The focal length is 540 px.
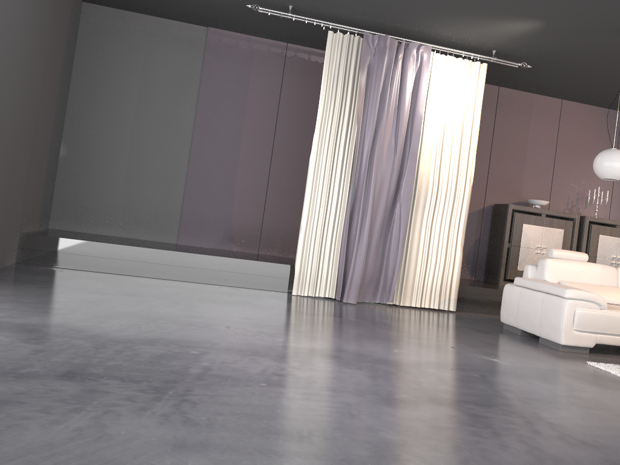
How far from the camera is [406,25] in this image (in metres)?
5.72

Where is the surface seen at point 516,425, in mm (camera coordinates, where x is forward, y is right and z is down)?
(2443, 939, 999)

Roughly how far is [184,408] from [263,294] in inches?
130

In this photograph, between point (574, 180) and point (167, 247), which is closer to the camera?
point (167, 247)

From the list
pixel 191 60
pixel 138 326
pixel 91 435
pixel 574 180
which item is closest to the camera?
pixel 91 435

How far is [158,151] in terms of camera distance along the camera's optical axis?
256 inches

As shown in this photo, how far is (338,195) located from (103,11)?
11.8ft

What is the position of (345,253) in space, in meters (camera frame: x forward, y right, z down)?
(5.58, 0.37, 0.50)

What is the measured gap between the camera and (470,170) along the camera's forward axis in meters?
6.08

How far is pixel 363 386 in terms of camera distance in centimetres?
272

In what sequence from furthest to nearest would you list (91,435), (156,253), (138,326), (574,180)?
(574,180) → (156,253) → (138,326) → (91,435)

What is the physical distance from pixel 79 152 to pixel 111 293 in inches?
104

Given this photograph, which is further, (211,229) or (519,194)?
(519,194)

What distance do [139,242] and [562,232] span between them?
5.40 metres

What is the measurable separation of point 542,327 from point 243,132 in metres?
4.02

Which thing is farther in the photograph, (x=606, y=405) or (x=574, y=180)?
(x=574, y=180)

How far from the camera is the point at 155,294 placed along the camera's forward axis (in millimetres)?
4560

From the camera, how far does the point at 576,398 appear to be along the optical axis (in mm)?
3046

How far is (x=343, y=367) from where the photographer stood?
120 inches

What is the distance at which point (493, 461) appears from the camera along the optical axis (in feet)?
6.54

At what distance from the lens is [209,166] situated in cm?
661

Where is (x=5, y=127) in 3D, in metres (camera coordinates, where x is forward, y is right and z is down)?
(4.47, -2.54, -0.66)

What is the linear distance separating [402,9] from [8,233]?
170 inches
